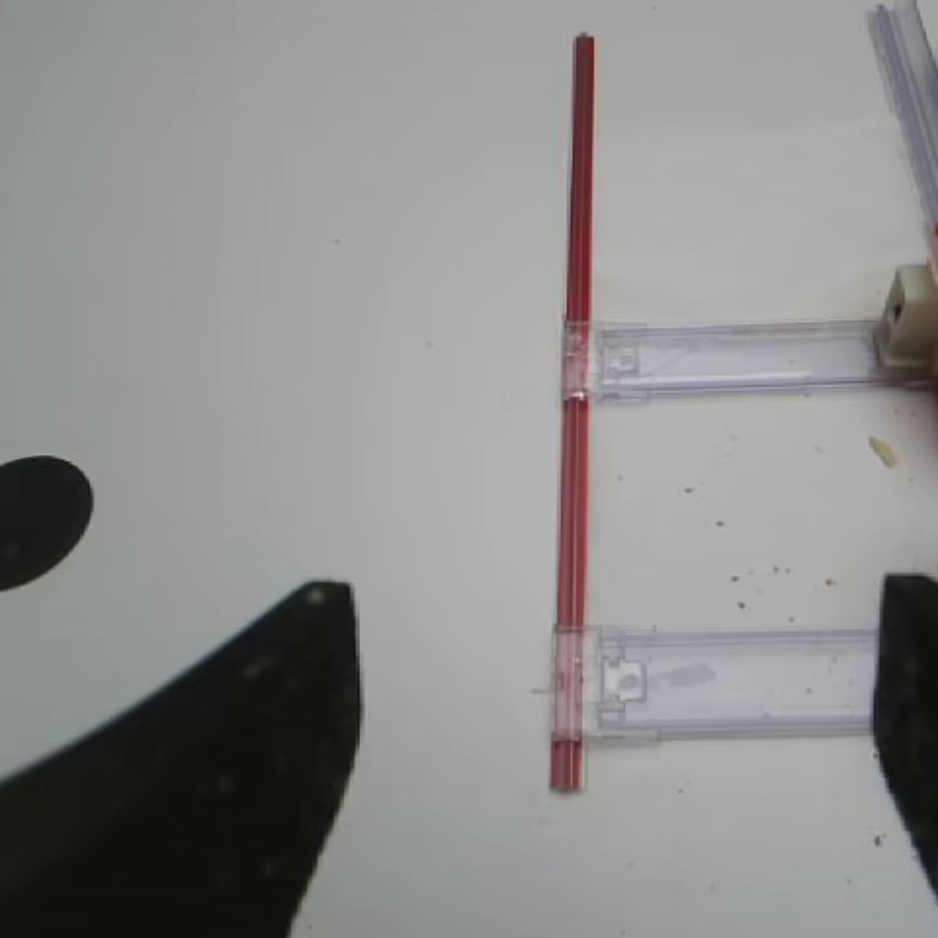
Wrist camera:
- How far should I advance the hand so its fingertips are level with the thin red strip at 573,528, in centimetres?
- The thin red strip at 573,528 is 22.6 centimetres ahead.
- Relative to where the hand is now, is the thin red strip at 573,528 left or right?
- Left, I think.
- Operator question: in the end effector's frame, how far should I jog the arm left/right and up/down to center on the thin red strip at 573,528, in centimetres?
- You'd move 1.3 centimetres to the left and 10.1 centimetres down.
